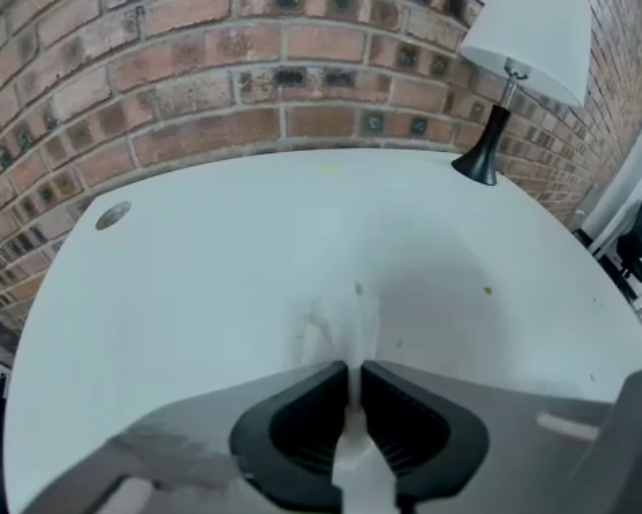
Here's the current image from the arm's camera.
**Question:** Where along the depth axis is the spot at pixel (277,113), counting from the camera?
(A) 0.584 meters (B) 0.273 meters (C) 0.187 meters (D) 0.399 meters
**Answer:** B

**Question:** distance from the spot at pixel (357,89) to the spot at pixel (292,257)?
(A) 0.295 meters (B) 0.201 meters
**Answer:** A

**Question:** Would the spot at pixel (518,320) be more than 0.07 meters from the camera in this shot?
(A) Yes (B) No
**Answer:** A

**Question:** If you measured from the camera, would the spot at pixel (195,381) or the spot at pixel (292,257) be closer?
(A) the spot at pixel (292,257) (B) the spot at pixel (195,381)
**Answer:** B

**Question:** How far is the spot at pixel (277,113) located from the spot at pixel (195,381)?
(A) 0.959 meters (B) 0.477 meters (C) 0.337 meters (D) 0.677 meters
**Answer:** C

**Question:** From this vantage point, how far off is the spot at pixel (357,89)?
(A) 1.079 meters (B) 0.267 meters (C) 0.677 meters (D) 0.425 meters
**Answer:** B

